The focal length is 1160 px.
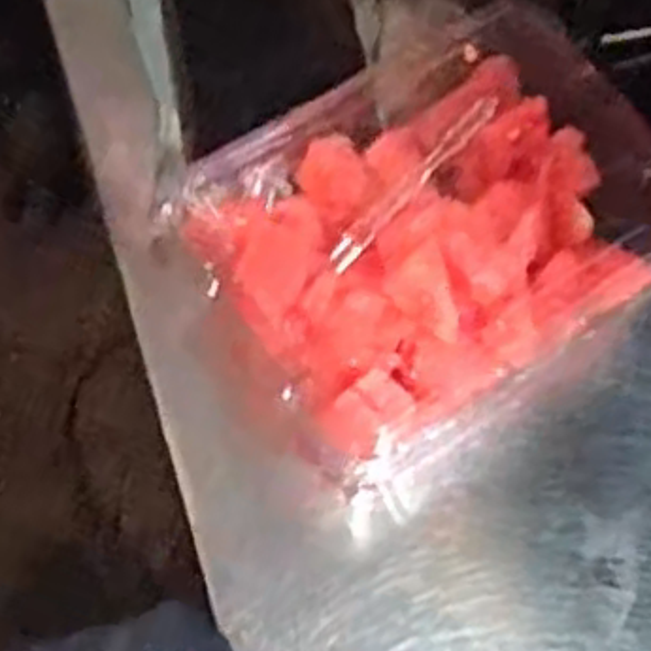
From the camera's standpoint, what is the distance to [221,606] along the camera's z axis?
421 mm

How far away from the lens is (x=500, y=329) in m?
0.408

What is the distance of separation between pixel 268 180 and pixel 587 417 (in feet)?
0.510

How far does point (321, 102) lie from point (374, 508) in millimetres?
155

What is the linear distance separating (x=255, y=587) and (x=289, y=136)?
167 millimetres

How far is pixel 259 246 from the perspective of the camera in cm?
42.0

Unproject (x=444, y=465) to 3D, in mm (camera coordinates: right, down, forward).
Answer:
(47, 55, 449)

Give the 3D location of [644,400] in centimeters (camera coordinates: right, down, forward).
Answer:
(12.8, 3.0, 45.9)

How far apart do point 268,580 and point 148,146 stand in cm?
18.4

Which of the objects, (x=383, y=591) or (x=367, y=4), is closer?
(x=383, y=591)

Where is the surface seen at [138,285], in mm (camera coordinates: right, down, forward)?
(-73, -15, 464)

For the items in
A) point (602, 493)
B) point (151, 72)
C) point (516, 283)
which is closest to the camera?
point (516, 283)

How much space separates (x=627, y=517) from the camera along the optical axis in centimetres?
44.0

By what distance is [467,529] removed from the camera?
1.443 ft

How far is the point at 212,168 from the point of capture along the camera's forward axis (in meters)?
0.420

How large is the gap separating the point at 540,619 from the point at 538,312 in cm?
11.5

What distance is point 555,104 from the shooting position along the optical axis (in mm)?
460

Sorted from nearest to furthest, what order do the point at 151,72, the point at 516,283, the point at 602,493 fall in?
the point at 516,283, the point at 602,493, the point at 151,72

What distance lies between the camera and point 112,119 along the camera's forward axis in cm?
48.8

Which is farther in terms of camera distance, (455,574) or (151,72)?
(151,72)

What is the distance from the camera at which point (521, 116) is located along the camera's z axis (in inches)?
17.84

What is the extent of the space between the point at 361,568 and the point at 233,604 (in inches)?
1.97

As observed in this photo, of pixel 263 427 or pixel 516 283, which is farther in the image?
pixel 263 427
